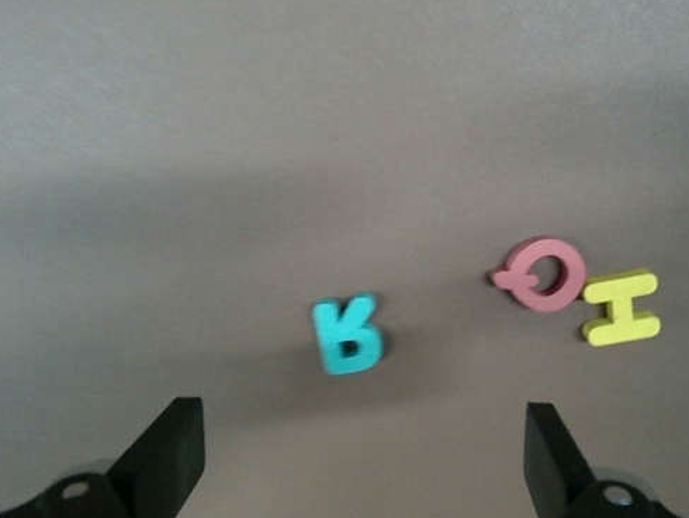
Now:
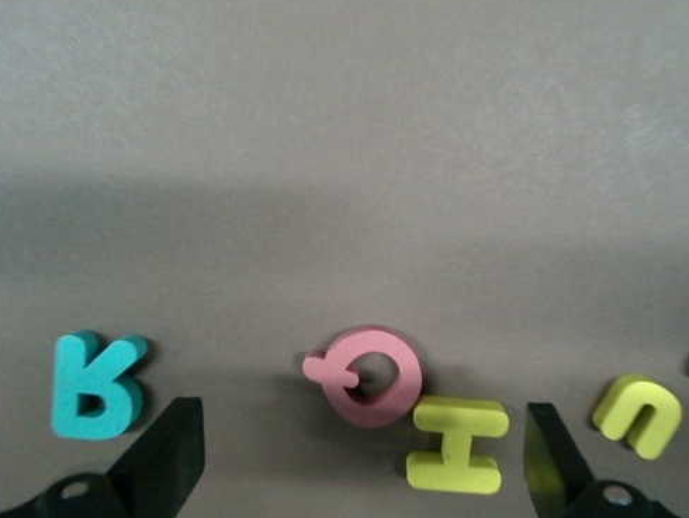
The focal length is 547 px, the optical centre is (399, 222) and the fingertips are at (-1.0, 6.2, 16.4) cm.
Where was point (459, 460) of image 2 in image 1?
[625, 318]
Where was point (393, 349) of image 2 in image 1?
[557, 250]
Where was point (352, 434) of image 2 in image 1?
[540, 320]
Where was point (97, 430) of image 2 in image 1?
[358, 364]
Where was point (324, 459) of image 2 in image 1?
[524, 343]
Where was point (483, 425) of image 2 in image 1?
[637, 288]
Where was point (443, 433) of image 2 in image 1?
[608, 301]
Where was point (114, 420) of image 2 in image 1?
[369, 354]
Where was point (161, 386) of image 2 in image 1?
[393, 323]
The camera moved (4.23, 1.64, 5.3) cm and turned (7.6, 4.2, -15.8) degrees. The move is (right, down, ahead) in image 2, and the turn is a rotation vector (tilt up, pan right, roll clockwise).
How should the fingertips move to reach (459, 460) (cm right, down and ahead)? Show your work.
In image 1: (625, 318)
Lens distortion: small
Without the rotation = (625, 318) rotated by (-7.6, -4.2, 15.8) degrees = (543, 445)
Shift in x = 543 − 459 = 84 px
Pixels from centre = 543 − 399 = 144 px
Depth = (focal length × move right − pixels from centre × move ahead) / shift = (547 × 4.23 − 144 × 5.3) / 84 = (2313.81 − 763.2) / 84 = 1550.61 / 84 = 18.5 cm
Right of the camera = (x − centre x) × depth / focal length = (459 − 399) × 18.5 / 547 = 2.0 cm
Down from the camera = (y − centre y) × depth / focal length = (460 − 222) × 18.5 / 547 = 8.0 cm
Offset = (right, down, depth) − fingertips = (2.0, 8.0, 18.5) − (-1.0, 6.2, 16.4) = (3.0, 1.8, 2.1) cm
Between the fingers? no
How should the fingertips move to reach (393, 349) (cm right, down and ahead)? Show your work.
In image 1: (557, 250)
Lens distortion: small
Without the rotation = (557, 250) rotated by (-7.6, -4.2, 15.8) degrees = (494, 359)
Shift in x = 494 − 393 = 101 px
Pixels from centre = 494 − 399 = 95 px
Depth = (focal length × move right − pixels from centre × move ahead) / shift = (547 × 4.23 − 95 × 5.3) / 101 = (2313.81 − 503.5) / 101 = 1810.31 / 101 = 17.9 cm
Right of the camera = (x − centre x) × depth / focal length = (393 − 399) × 17.9 / 547 = -0.2 cm
Down from the camera = (y − centre y) × depth / focal length = (349 − 222) × 17.9 / 547 = 4.2 cm
Offset = (right, down, depth) − fingertips = (-0.2, 4.2, 17.9) − (-1.0, 6.2, 16.4) = (0.8, -2.0, 1.5) cm
Between the fingers? no
